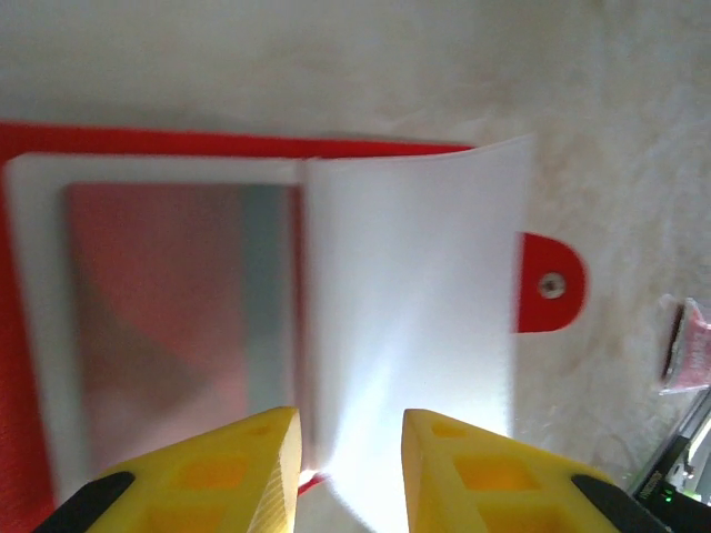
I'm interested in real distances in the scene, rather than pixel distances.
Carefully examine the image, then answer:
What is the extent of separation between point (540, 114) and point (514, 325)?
0.315 feet

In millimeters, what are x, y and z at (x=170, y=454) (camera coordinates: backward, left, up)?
(-69, 28, -30)

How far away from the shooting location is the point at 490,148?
0.574 feet

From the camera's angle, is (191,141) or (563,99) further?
(563,99)

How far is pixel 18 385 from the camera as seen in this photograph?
8.7cm

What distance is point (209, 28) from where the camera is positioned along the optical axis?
0.10 metres

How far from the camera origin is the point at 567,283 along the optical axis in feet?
0.55

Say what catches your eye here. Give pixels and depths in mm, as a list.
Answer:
- reddish-grey credit card [168,301]: 100 mm
- pale pocket leaf [411,312]: 152 mm

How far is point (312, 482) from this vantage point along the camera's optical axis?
0.463 ft

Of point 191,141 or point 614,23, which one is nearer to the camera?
point 191,141

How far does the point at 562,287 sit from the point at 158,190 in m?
0.15

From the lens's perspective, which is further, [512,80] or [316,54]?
[512,80]

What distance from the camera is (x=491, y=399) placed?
192 mm

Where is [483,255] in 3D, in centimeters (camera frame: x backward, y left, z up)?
(-17.1, -5.3, 0.6)

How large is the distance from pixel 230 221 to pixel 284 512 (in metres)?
0.06

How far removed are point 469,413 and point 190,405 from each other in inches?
4.77

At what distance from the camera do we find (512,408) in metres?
0.22

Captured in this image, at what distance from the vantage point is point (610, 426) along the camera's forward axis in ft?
1.03
